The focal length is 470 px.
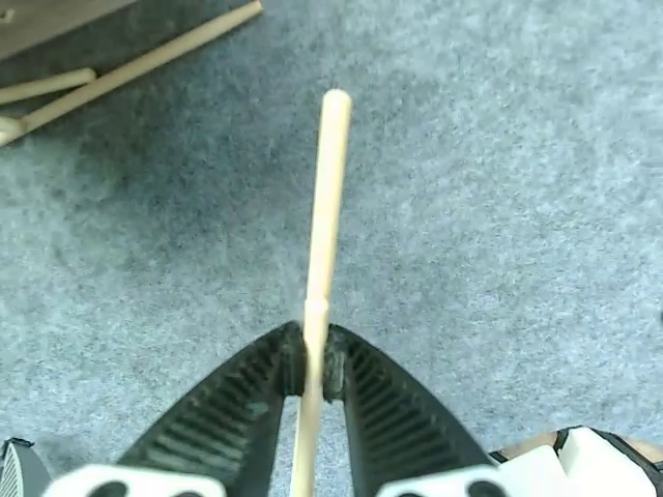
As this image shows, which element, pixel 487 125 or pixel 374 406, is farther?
pixel 487 125

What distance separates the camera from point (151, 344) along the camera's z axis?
241 millimetres

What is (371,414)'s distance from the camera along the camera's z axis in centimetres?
9.5

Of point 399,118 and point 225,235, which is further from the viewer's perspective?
point 225,235

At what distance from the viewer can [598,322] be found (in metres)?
0.23

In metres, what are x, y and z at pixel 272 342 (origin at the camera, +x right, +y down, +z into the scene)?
(-0.017, 0.023, 0.116)

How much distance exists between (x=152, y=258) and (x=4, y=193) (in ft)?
0.23

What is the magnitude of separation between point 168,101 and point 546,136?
156mm

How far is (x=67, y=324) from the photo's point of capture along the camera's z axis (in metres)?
0.24

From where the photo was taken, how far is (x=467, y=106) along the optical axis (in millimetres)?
189

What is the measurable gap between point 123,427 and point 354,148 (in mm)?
203

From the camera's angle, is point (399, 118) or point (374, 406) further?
point (399, 118)

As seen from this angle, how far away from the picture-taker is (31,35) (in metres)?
0.18

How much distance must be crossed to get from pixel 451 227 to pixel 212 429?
0.15m

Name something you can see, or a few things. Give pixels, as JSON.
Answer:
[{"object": "chopstick", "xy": [326, 197]}]

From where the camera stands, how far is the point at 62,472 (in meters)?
0.28

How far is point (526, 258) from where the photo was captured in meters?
0.21

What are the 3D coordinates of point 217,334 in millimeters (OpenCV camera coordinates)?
(-64, 44, 237)
